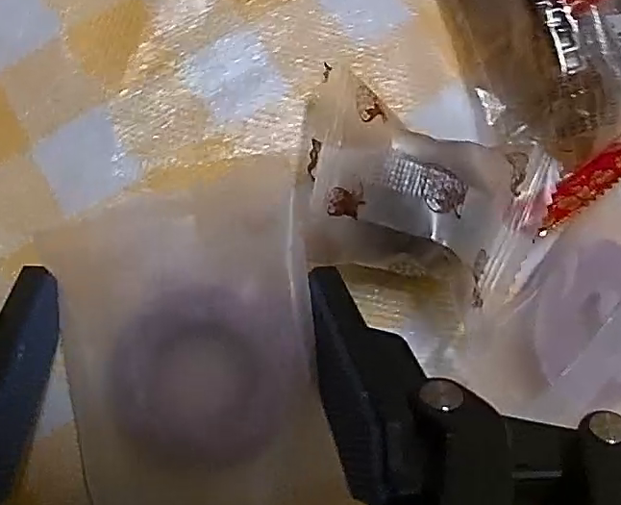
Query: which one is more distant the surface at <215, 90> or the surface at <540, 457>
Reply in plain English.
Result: The farther one is the surface at <215, 90>.
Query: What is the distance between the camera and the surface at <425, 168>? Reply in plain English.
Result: The surface at <425, 168> sits about 119 millimetres away.
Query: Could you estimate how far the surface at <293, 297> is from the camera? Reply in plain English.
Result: I'd say 118 millimetres.
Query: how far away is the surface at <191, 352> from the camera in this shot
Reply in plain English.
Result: Looks like 114 millimetres.
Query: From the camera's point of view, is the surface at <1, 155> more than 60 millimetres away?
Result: yes
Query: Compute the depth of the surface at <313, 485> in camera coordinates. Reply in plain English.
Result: It's roughly 119 millimetres from the lens.
